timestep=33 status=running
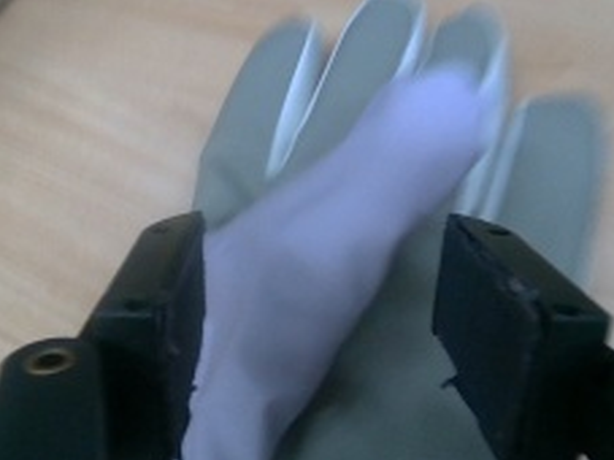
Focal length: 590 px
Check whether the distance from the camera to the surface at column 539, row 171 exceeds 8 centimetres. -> yes
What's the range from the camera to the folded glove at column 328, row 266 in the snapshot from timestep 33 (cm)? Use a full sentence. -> Measured from the camera, the folded glove at column 328, row 266 in the snapshot from timestep 33 is 13.3 centimetres away.
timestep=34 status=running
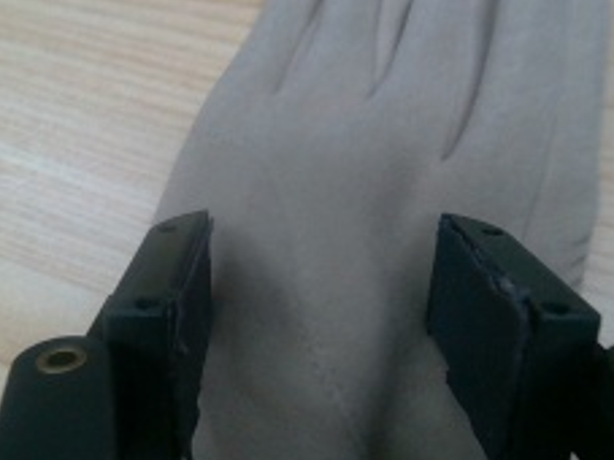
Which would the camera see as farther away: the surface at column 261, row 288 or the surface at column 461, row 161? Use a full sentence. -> When the surface at column 261, row 288 and the surface at column 461, row 161 are compared by camera distance, the farther is the surface at column 461, row 161.
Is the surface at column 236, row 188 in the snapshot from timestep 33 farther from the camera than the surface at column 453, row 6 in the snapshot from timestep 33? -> no
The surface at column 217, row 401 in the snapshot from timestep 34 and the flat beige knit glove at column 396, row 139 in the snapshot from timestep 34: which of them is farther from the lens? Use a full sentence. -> Between the surface at column 217, row 401 in the snapshot from timestep 34 and the flat beige knit glove at column 396, row 139 in the snapshot from timestep 34, the one lying at greater depth is the flat beige knit glove at column 396, row 139 in the snapshot from timestep 34.
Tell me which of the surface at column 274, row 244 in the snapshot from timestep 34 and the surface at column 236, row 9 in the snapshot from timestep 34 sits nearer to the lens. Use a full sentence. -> Comparing how far the surface at column 274, row 244 in the snapshot from timestep 34 and the surface at column 236, row 9 in the snapshot from timestep 34 are from the camera, the nearer is the surface at column 274, row 244 in the snapshot from timestep 34.
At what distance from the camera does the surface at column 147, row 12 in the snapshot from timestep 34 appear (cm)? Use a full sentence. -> The depth of the surface at column 147, row 12 in the snapshot from timestep 34 is 15.1 centimetres.
